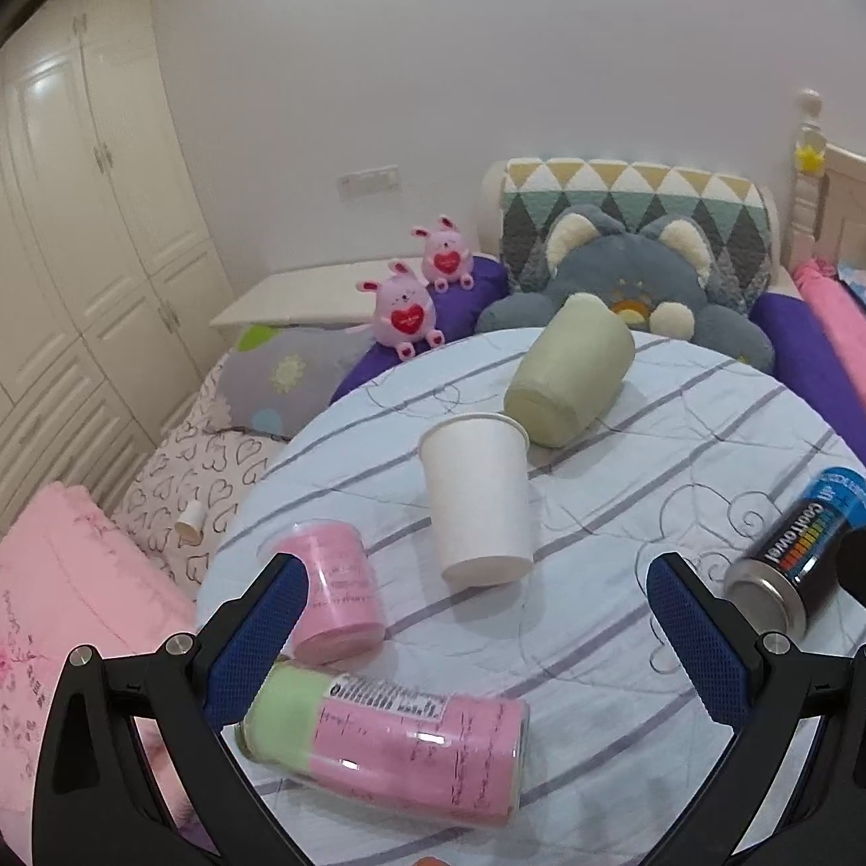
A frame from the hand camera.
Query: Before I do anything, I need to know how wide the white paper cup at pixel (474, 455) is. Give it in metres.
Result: 0.056m
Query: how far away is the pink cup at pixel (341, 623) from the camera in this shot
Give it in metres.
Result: 0.188m
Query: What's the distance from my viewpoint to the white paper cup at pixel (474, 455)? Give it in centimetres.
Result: 23.5cm
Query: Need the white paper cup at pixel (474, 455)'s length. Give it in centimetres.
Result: 10.2cm
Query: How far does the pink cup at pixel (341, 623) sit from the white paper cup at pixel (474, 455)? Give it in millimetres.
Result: 119mm
